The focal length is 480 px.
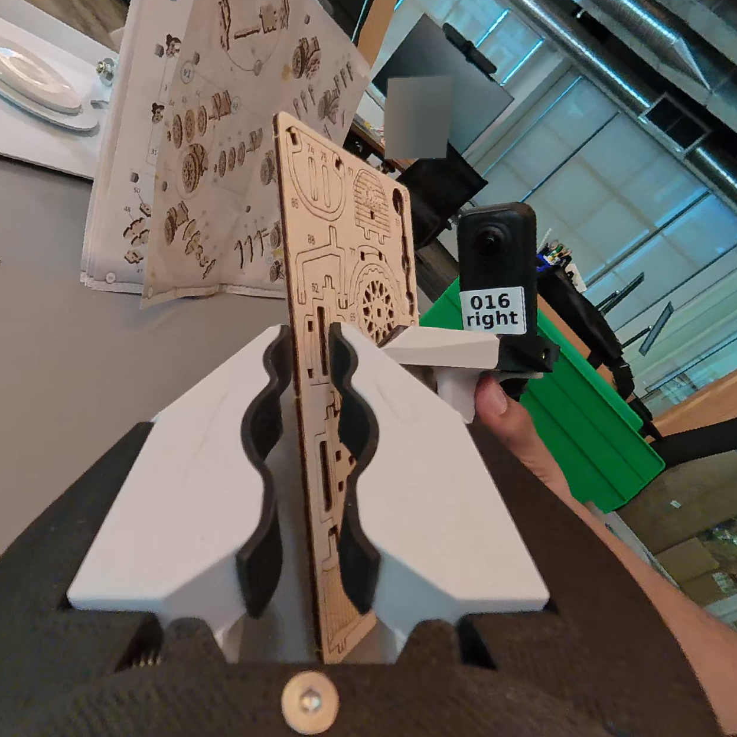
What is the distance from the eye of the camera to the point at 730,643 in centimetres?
34.9

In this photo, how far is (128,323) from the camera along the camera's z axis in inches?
8.27

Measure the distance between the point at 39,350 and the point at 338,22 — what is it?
0.27 meters

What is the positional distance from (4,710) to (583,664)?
0.07 meters

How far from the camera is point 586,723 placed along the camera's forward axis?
5.1 centimetres

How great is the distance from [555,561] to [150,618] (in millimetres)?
57

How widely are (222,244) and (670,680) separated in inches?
10.34

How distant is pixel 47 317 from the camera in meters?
0.18

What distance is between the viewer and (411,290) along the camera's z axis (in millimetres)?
200

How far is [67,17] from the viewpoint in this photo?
246.6 cm

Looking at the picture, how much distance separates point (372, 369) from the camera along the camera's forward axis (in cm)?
11.3

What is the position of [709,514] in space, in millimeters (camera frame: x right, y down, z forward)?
(2585, 1125, 3961)

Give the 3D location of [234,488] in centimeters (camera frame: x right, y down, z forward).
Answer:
(-2.3, 2.0, 7.8)

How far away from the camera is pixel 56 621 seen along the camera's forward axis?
0.185 feet

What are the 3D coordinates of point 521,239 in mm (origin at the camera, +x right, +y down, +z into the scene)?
(88, -76, 295)

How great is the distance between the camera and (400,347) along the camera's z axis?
0.592ft

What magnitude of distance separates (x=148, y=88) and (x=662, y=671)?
23.7cm
